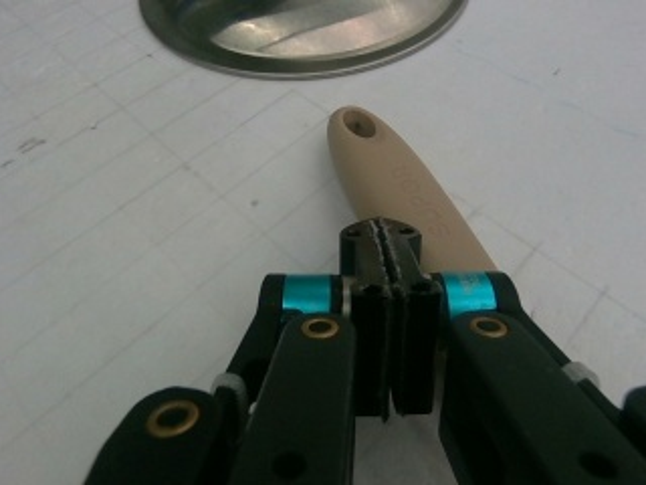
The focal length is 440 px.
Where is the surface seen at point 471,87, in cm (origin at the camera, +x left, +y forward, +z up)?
(-5.2, 15.3, 5.4)

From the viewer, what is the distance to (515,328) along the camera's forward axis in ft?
0.21

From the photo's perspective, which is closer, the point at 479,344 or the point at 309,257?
the point at 479,344

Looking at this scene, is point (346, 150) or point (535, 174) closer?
point (346, 150)

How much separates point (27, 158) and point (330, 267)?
4.24 inches

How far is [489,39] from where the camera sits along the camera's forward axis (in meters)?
0.17

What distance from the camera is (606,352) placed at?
0.10m

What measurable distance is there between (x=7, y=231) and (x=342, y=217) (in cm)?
9.8

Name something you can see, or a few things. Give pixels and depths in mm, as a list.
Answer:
- handle (398,182): 103 mm

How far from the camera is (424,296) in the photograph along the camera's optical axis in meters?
0.07

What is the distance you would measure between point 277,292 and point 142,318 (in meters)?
0.05

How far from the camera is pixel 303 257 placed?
12.0cm

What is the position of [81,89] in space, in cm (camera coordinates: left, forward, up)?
(8.9, 16.1, 5.6)

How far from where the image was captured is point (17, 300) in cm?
11.7

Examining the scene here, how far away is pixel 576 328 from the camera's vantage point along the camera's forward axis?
0.346 ft

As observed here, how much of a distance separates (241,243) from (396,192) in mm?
47

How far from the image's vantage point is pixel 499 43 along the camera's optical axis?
0.17 metres

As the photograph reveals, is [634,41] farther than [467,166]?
Yes
